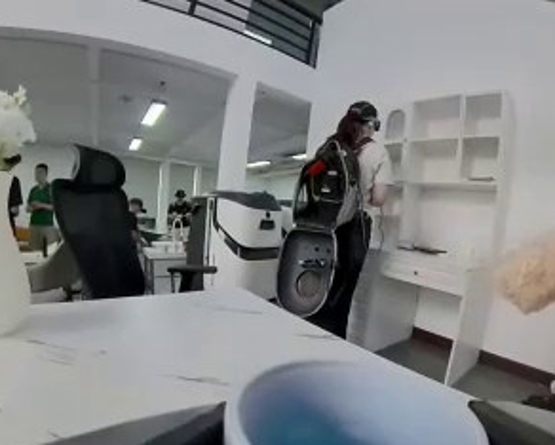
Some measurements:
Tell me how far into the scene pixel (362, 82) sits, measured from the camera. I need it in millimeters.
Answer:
approx. 2801 millimeters
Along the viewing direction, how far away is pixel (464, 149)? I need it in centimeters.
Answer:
approx. 170.0 centimeters
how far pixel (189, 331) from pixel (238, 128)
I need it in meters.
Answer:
approx. 2.918 meters
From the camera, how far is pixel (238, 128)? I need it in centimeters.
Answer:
approx. 305.1 centimeters
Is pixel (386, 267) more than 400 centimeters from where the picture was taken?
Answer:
no
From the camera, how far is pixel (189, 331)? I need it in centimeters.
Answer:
approx. 37.5 centimeters
